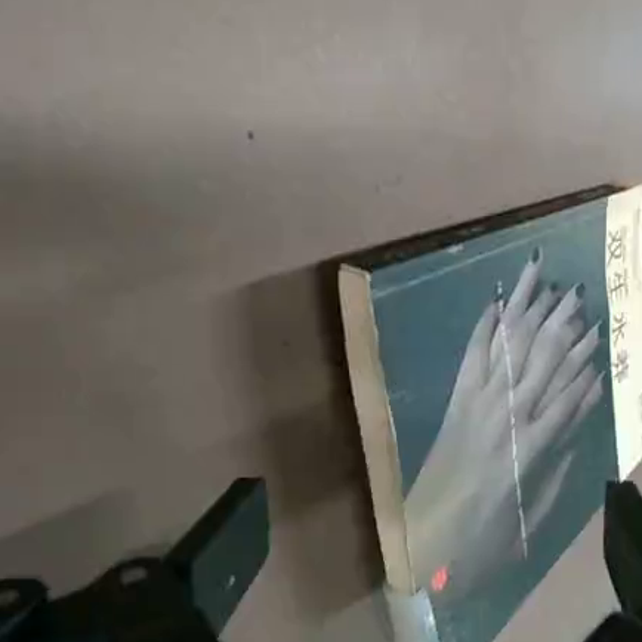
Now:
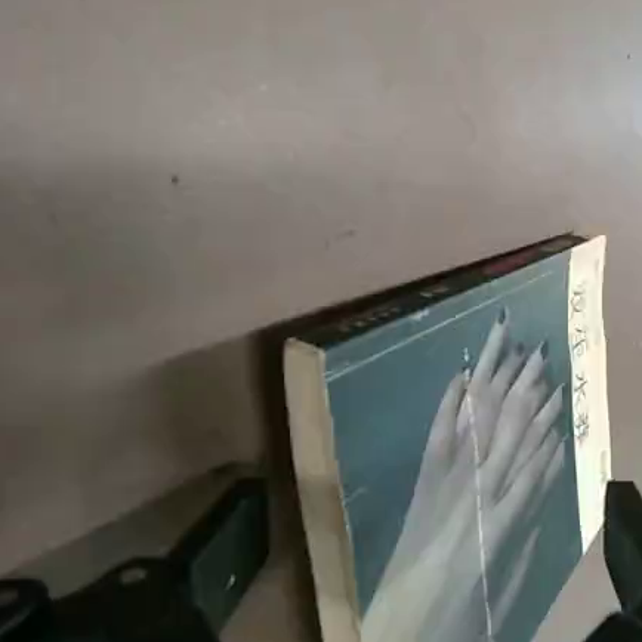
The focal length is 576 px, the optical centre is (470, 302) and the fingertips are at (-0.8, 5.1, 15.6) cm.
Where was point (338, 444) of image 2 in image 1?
[382, 351]
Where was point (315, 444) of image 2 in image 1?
[364, 350]
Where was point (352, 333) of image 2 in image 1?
[395, 261]
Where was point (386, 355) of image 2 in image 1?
[425, 281]
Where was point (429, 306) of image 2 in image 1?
[464, 242]
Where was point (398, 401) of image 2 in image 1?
[436, 321]
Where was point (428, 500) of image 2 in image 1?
[463, 411]
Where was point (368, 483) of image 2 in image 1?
[409, 387]
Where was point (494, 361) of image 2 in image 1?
[528, 295]
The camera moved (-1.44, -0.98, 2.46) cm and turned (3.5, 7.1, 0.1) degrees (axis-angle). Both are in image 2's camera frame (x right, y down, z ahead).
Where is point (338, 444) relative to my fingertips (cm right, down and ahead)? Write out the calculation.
Same point in image 1: (382, 351)
Lens distortion: small
Corrected for the turn = (382, 351) rotated by (-3.5, -7.1, -0.1) degrees = (306, 389)
Shift in y = 389 − 444 = -55 px
Pixels from centre = 389 − 302 = 87 px
Depth = (focal length × move down − pixels from centre × move ahead) / shift = (576 × (-0.98) − 87 × 2.46) / (-55) = (-564.48 − 214.02) / (-55) = -778.5 / (-55) = 14.2 cm
Right of the camera = (x − centre x) × depth / focal length = (338 − 470) × 14.2 / 576 = -3.3 cm
Down from the camera = (y − centre y) × depth / focal length = (444 − 302) × 14.2 / 576 = 3.5 cm
From the fingertips = (right, down, depth) − fingertips = (-3.3, 3.5, 14.2) − (-0.8, 5.1, 15.6) = (-2.5, -1.6, -1.4) cm
If I closed now, would that point be between the fingertips? maybe
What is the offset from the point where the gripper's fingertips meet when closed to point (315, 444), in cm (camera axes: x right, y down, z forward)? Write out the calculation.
Same point in image 1: (364, 350)
Lens distortion: small
Corrected for the turn = (364, 350) rotated by (-3.5, -7.1, -0.1) degrees = (287, 388)
Shift in y = 388 − 444 = -56 px
Pixels from centre = 388 − 302 = 86 px
Depth = (focal length × move down − pixels from centre × move ahead) / shift = (576 × (-0.98) − 86 × 2.46) / (-56) = (-564.48 − 211.56) / (-56) = -776.04 / (-56) = 13.9 cm
Right of the camera = (x − centre x) × depth / focal length = (315 − 470) × 13.9 / 576 = -3.7 cm
Down from the camera = (y − centre y) × depth / focal length = (444 − 302) × 13.9 / 576 = 3.4 cm
From the fingertips = (right, down, depth) − fingertips = (-3.7, 3.4, 13.9) − (-0.8, 5.1, 15.6) = (-2.9, -1.7, -1.7) cm
If I closed now, would that point be between the fingertips? no
